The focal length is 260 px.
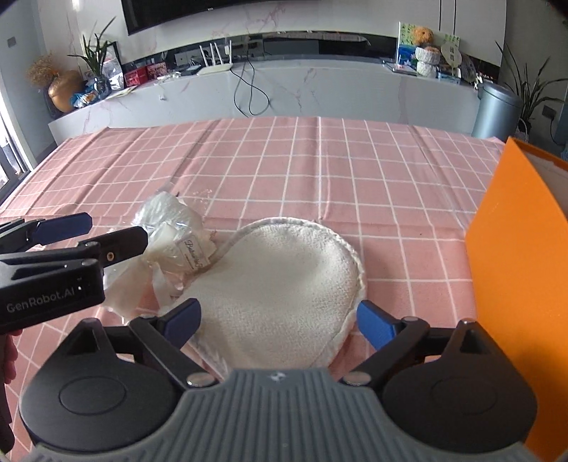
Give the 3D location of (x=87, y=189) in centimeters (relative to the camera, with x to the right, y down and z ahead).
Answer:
(-30.9, -8.1, 34.3)

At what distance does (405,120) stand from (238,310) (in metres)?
1.466

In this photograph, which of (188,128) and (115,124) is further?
(115,124)

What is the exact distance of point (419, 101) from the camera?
3.759 ft

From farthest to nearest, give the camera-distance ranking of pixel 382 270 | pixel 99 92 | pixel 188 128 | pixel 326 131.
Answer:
pixel 99 92 → pixel 188 128 → pixel 326 131 → pixel 382 270

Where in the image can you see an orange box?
(518,270)

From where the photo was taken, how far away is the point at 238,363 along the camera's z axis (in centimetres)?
14.6

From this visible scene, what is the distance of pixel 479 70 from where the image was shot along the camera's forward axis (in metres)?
1.041

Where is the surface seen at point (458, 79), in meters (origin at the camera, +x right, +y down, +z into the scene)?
(1.007, -0.905, 1.044)

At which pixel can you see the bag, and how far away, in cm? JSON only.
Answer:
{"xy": [174, 245], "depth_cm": 18.3}

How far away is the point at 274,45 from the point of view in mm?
1270

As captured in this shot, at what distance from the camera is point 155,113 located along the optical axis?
1.416 m

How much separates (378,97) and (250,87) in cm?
68.3

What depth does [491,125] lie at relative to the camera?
3.107 feet

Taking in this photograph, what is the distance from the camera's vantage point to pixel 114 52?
1.272 metres

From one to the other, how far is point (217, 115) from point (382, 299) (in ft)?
4.931

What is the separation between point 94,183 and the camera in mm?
353

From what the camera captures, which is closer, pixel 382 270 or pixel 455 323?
pixel 455 323

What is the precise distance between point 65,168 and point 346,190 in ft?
1.835
